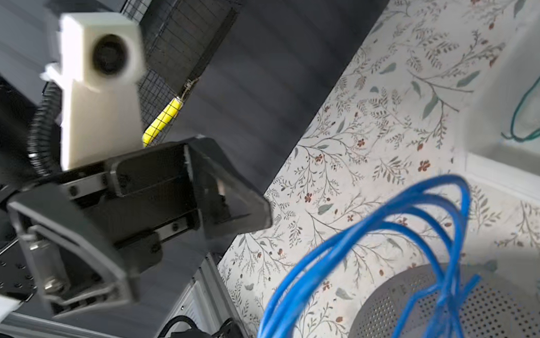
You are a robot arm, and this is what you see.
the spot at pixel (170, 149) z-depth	21.9 cm
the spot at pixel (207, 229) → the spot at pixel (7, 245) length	16.2 cm
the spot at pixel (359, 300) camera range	45.5 cm
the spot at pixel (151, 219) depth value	22.2 cm
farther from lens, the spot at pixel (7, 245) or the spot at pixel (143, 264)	the spot at pixel (7, 245)
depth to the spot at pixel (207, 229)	23.0 cm
